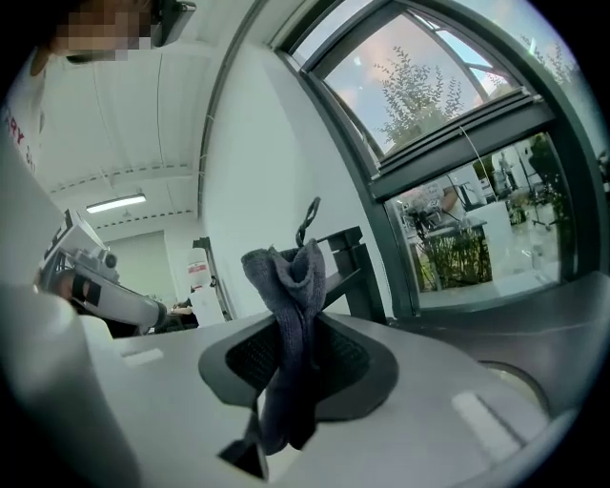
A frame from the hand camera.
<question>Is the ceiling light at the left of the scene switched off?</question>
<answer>No, it is lit.</answer>
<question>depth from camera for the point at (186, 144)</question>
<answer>1.564m</answer>
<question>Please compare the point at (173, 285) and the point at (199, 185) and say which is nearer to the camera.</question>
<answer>the point at (199, 185)</answer>
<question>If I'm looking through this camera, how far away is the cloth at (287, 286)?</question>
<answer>0.090m</answer>
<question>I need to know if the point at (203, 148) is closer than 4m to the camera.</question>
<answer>yes</answer>
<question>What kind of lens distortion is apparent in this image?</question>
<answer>Strong fisheye distortion</answer>
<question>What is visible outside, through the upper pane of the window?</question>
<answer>A leafy tree against the sky</answer>
